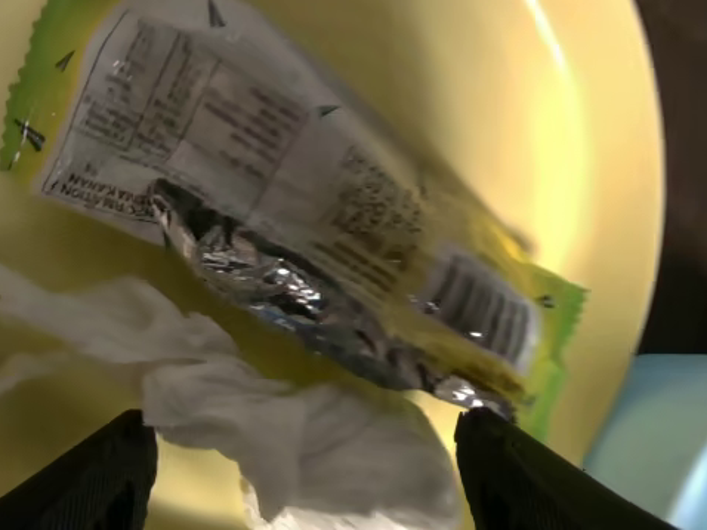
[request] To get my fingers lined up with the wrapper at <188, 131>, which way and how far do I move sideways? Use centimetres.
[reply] left 1.9 centimetres
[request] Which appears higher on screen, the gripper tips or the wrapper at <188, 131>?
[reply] the wrapper at <188, 131>
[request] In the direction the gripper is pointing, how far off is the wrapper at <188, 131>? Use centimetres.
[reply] ~1.4 centimetres
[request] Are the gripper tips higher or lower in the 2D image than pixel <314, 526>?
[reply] higher
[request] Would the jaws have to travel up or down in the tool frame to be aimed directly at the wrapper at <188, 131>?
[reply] up
